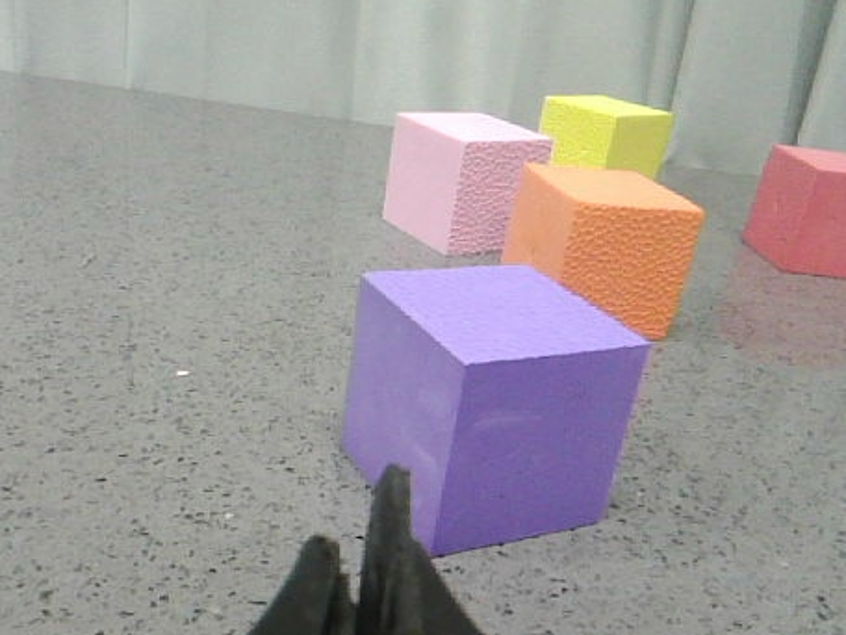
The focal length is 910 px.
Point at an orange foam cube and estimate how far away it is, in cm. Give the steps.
Pixel: (613, 234)
Opposite edges: (521, 191), (685, 277)
Apparent span = √((685 - 521)² + (277 - 191)²) = 185 px
True span ≈ 8.1 cm
Distance from the camera = focal length × true span / apparent span = 910 × 8.1 / 185 = 39.8 cm
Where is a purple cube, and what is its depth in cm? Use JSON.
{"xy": [492, 385], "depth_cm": 22.6}
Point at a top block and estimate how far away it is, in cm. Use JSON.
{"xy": [455, 166], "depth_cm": 45.8}
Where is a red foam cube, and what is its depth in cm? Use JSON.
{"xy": [830, 208], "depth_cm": 50.9}
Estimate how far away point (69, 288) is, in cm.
37.5
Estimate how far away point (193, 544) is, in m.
0.237
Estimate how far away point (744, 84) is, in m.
0.733
